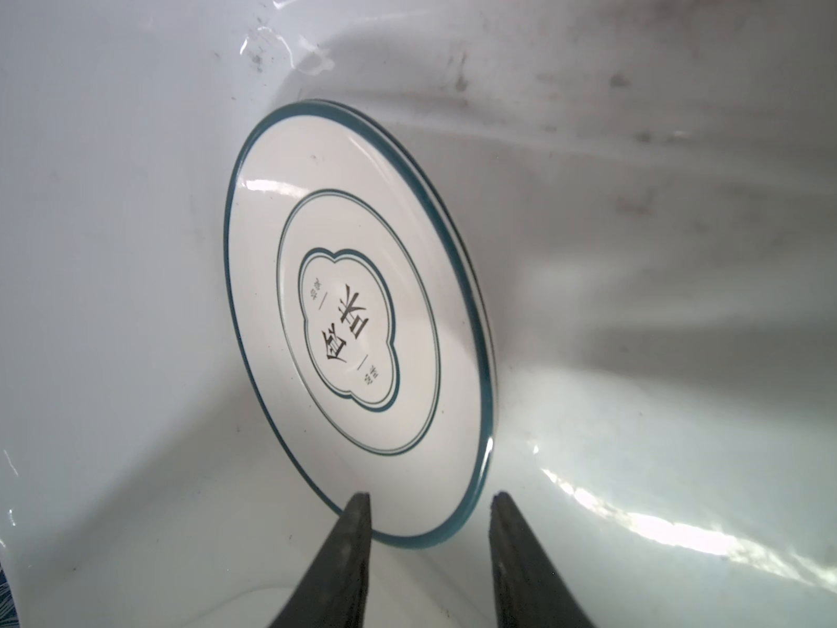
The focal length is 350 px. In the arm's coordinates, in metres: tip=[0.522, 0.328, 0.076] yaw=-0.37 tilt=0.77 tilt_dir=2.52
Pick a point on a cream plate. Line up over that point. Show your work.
Cream plate: at (360, 325)
Going straight down, the gripper lands at: (488, 453)
Error right in the image ~ -0.064 m
Error up in the image ~ 0.026 m
Image right, in the arm's axes = (cos(yaw), sin(yaw)) = (cos(-0.37), sin(-0.37)) = (0.932, -0.362)
Image up, in the arm's axes = (-sin(yaw), cos(yaw)) = (0.362, 0.932)
Move = error right * image right + error up * image up = -0.064 * (0.932, -0.362) + 0.026 * (0.362, 0.932) = (-0.050, 0.047) m
New position = tip + move = (0.522, 0.328) + (-0.050, 0.047) = (0.472, 0.375) m
Length of the move = sqrt((-0.050)**2 + 0.047**2) = 0.069 m
Lined up to begin with (within 0.02 m)? 0.069 >= 0.02, so no
